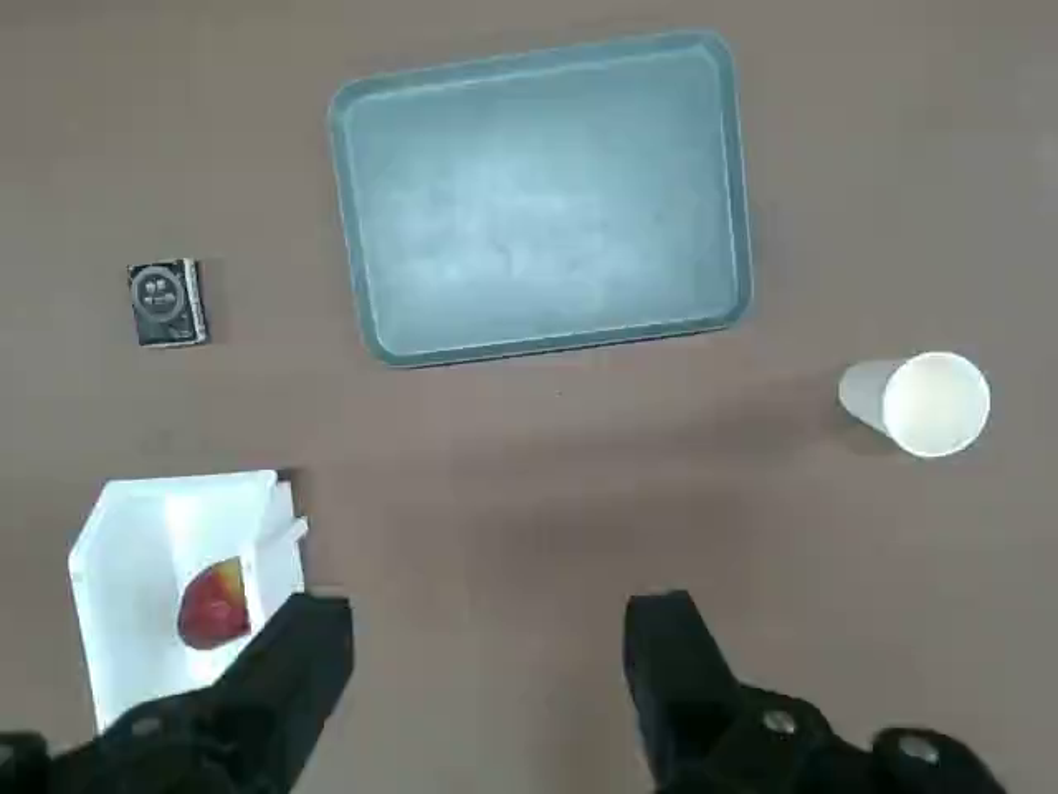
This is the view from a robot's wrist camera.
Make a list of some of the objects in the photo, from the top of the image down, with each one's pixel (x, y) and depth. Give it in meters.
- blue tray: [567, 197], 0.563 m
- small black box: [166, 301], 0.565 m
- white cup: [929, 404], 0.473 m
- white container: [131, 563], 0.563 m
- red apple: [212, 611], 0.553 m

